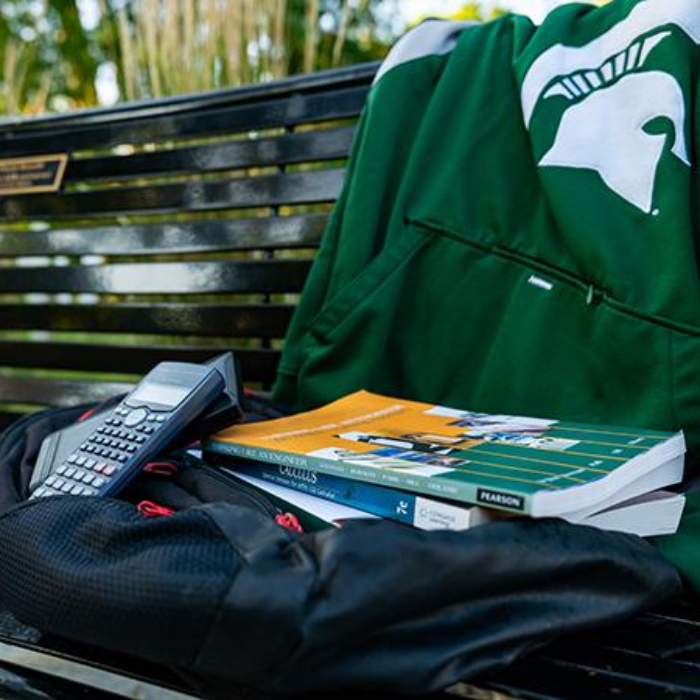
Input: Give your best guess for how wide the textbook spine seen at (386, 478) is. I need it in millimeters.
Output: 27 mm
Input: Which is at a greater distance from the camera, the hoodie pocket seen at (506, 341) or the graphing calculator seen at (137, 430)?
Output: the hoodie pocket
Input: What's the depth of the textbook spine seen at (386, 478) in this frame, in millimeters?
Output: 574 mm
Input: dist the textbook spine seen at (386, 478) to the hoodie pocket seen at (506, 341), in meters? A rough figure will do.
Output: 0.32 m
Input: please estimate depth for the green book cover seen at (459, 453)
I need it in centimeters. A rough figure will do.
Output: 61 cm
